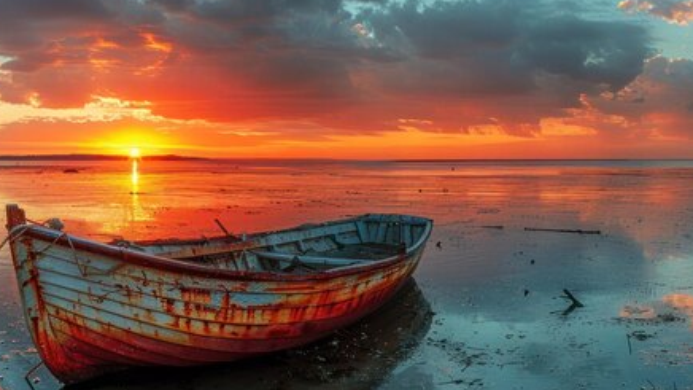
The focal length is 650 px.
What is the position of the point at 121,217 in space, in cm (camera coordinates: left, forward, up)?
(1188, 3429, -119)

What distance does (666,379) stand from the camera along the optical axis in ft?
33.5

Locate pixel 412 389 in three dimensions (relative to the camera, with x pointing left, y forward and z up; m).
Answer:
(-1.04, 10.13, -3.05)

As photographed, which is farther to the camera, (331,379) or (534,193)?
(534,193)

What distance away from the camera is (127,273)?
917 centimetres

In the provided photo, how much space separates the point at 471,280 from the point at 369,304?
5523mm

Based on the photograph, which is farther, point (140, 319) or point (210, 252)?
point (210, 252)

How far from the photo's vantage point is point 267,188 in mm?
59512

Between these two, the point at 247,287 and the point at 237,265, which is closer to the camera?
the point at 247,287

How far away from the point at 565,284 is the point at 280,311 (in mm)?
10000

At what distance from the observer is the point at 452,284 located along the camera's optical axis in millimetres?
17934

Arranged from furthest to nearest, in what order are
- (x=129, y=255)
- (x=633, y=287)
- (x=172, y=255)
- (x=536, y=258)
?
(x=536, y=258), (x=633, y=287), (x=172, y=255), (x=129, y=255)

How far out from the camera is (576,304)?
49.8 feet

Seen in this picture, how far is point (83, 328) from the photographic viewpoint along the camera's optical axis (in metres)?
9.31

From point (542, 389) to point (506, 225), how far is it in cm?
2042

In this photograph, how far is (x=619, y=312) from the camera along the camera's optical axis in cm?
1456

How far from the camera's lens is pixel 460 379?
10.5 m

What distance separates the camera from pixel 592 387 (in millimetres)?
9993

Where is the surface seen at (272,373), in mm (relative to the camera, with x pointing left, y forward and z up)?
(1226, 10698, -2959)

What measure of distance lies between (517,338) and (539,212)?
79.1 ft

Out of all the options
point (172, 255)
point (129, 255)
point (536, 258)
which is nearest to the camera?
point (129, 255)

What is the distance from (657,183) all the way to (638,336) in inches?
2393

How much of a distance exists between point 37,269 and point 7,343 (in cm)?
390
